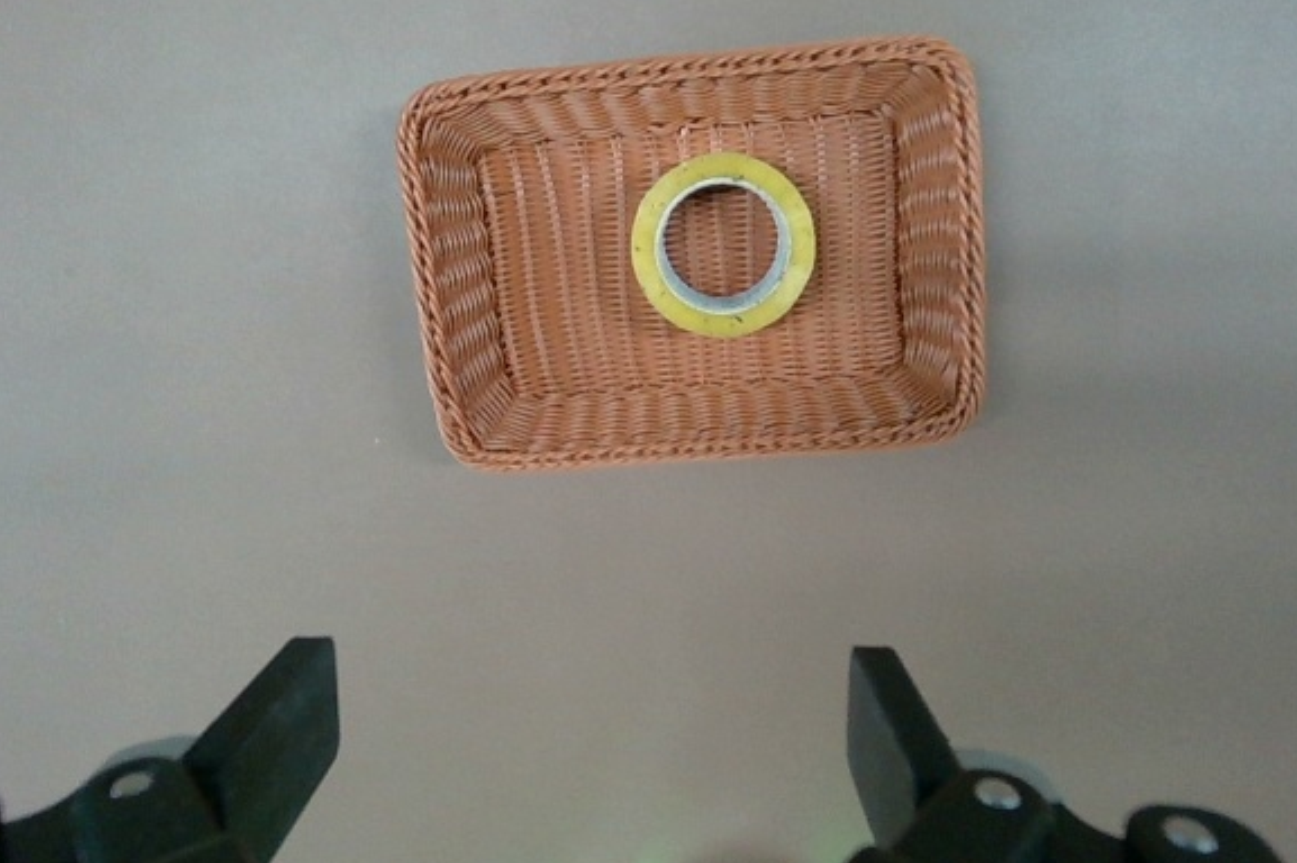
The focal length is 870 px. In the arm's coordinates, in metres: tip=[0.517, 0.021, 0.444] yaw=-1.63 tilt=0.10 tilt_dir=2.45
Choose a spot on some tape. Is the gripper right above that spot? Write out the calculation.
Tape: at (715, 315)
Spot straight below the gripper: (672, 347)
Gap right in the picture ≈ 0.029 m
Gap up in the picture ≈ 0.028 m
Picture right, in the arm's axes = (cos(yaw), sin(yaw)) = (cos(-1.63), sin(-1.63)) = (-0.059, -0.998)
Picture up, in the arm's axes = (-sin(yaw), cos(yaw)) = (0.998, -0.059)
Move = gap right × picture right + gap up × picture up = 0.029 × (-0.059, -0.998) + 0.028 × (0.998, -0.059) = (0.026, -0.031) m
New position = tip + move = (0.517, 0.021) + (0.026, -0.031) = (0.543, -0.010) m
Distance to move = √(0.026² + (-0.031)²) = 0.040 m
Lined up (within 0.02 m)? 0.040 ≥ 0.02, so no
